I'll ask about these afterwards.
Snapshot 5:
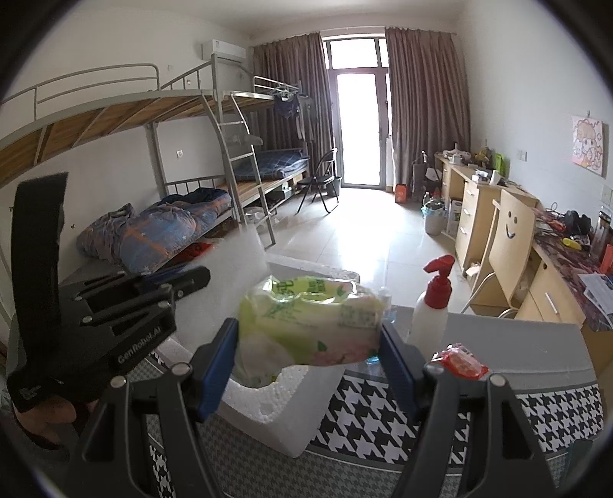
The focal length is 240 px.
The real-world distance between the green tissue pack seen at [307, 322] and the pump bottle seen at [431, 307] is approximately 6.5 inches.
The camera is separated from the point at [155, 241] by 42.8 inches.
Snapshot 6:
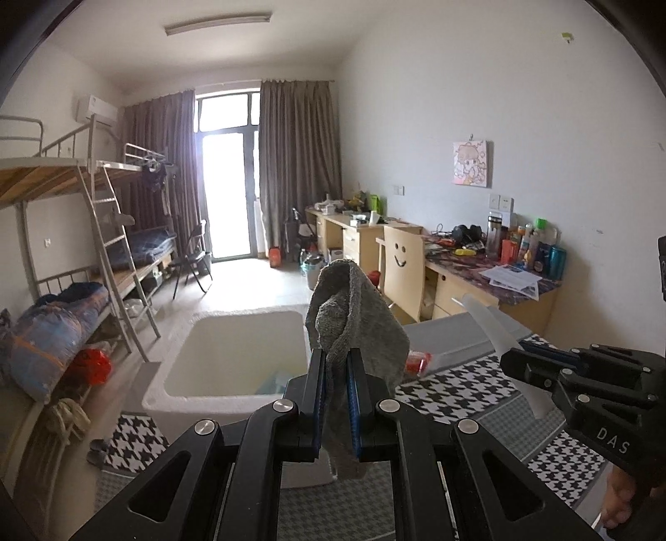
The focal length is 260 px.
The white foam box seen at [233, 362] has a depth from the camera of 12.8 inches.
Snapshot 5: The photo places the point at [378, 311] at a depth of 4.1 inches.
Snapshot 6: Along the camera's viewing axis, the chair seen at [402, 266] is 49.4 inches out.
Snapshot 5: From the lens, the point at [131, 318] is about 4.0 inches away.
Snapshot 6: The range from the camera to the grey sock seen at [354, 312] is 4.8 inches.
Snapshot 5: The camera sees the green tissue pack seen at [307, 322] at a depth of 4.1 inches.
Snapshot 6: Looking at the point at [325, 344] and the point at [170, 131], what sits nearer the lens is the point at [325, 344].
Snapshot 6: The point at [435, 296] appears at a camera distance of 43.3 inches.
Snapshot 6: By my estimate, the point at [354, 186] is 124.1 inches from the camera.
